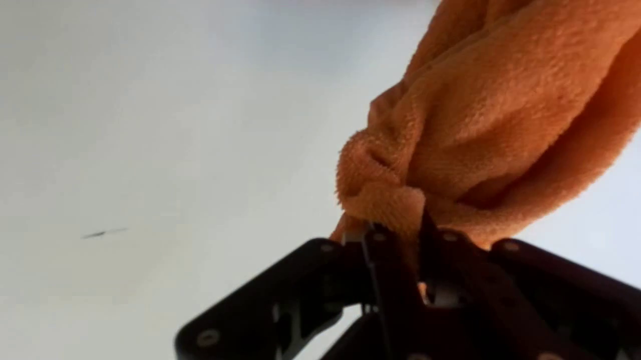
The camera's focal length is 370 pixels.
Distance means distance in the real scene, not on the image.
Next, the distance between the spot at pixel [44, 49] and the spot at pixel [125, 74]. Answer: About 6.5 centimeters
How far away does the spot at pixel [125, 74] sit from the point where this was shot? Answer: About 32.2 centimeters
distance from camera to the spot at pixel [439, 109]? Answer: About 14.7 centimeters
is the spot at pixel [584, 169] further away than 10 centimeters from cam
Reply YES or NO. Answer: YES
